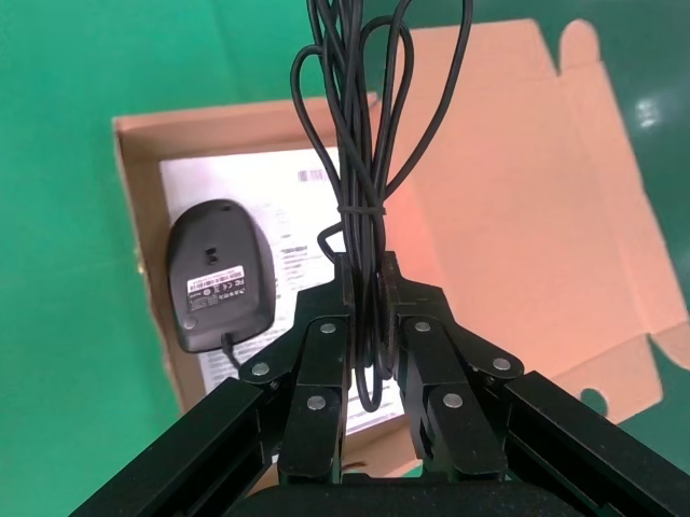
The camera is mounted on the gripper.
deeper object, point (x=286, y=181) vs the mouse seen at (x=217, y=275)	point (x=286, y=181)
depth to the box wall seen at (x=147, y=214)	29.3 cm
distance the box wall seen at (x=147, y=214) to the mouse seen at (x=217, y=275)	6.3 cm
